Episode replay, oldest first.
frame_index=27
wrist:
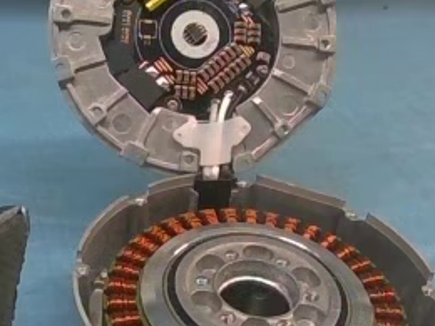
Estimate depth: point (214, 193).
20.4cm.
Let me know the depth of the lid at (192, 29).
Its depth is about 20.8cm.
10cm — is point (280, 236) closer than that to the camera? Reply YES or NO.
NO
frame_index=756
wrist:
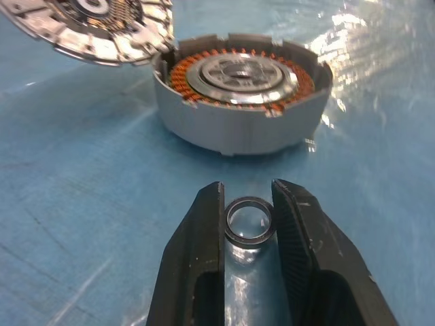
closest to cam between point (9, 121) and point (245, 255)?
Going with point (245, 255).
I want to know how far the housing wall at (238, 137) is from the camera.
Roughly 11.5cm.
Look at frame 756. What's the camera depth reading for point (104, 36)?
Roughly 13.8cm from the viewpoint.
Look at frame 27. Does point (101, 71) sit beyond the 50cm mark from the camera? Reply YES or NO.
NO
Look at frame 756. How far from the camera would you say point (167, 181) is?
I'd say 12.5cm.
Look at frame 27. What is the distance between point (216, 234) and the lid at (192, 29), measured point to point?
roughly 6.7cm
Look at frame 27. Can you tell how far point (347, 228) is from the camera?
I'd say 20.0cm.
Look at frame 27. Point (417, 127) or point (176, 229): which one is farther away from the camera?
Point (417, 127).
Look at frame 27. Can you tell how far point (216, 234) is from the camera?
Approximately 18.8cm.
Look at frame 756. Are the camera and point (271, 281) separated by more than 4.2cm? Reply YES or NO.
YES
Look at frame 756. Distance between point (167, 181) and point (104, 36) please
Roughly 8.5cm.
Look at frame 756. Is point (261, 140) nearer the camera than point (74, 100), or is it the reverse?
Point (261, 140) is closer to the camera.
